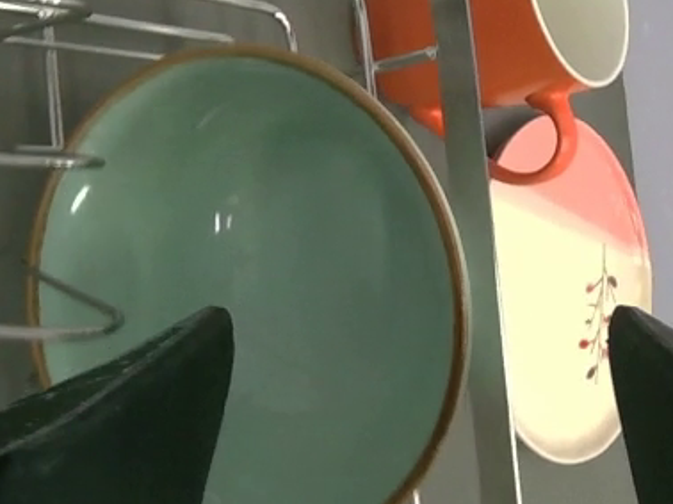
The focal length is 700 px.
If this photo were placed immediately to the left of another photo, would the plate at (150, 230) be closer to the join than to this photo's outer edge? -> No.
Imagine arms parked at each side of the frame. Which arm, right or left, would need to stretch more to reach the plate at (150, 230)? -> Right.
